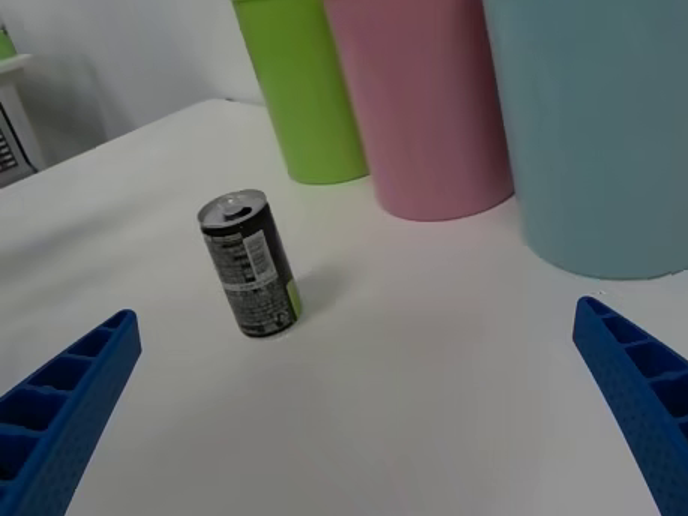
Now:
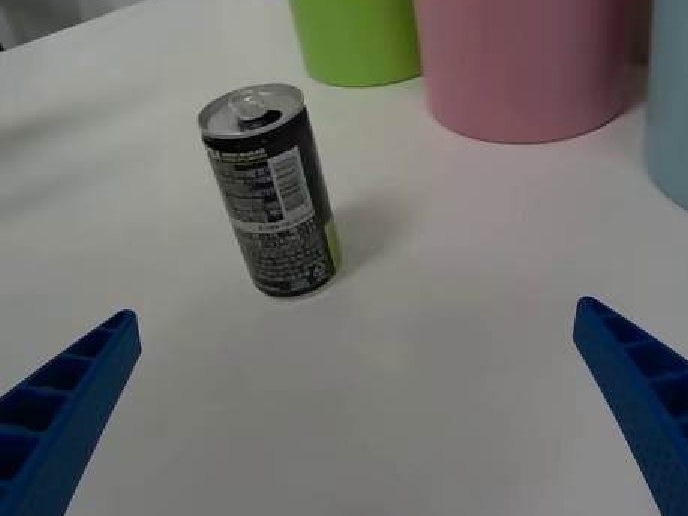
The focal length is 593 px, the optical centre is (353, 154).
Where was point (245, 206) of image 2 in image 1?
[229, 272]
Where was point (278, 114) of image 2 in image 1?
[249, 209]
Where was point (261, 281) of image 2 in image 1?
[244, 327]
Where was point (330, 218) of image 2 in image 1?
[291, 279]
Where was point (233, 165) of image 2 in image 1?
[220, 245]
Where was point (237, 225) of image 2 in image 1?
[226, 287]
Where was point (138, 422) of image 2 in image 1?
[160, 421]
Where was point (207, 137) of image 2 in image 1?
[203, 227]
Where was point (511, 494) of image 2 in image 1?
[394, 441]
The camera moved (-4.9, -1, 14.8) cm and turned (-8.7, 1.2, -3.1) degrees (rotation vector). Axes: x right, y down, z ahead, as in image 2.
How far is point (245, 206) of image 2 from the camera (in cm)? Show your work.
Same point in image 1: (229, 272)
Lens distortion: small
With the camera's turn undone = (229, 272) rotated by (8.7, -1.2, 3.1) degrees = (215, 174)
Parallax in y = 174 - 206 = -32 px
Pixels from centre = 174 - 154 = 20 px
Depth = (focal length × move down - pixels from centre × move ahead) / parallax = (593 × (-1) - 20 × 14.8) / (-32) = (-593 - 296) / (-32) = -889 / (-32) = 27.8 cm
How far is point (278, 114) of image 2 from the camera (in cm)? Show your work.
Same point in image 1: (249, 209)
Lens distortion: small
With the camera's turn undone = (249, 209) rotated by (8.7, -1.2, 3.1) degrees = (236, 113)
Parallax in x = 236 - 278 = -42 px
Pixels from centre = 236 - 353 = -117 px
Depth = (focal length × move right - pixels from centre × move ahead) / parallax = (593 × (-4.9) - (-117) × 14.8) / (-42) = (-2905.7 - (-1731.6)) / (-42) = -1174.1 / (-42) = 28.0 cm
